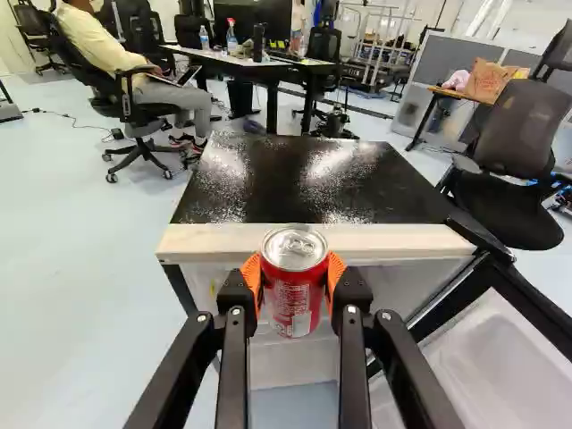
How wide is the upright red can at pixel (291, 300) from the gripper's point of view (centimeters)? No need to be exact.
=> ~5 centimeters
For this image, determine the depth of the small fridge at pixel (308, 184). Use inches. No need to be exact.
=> ~15 inches
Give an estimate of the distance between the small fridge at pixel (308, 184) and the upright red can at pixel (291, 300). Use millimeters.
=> ~253 millimeters
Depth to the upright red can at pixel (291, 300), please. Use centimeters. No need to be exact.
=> ~17 centimeters
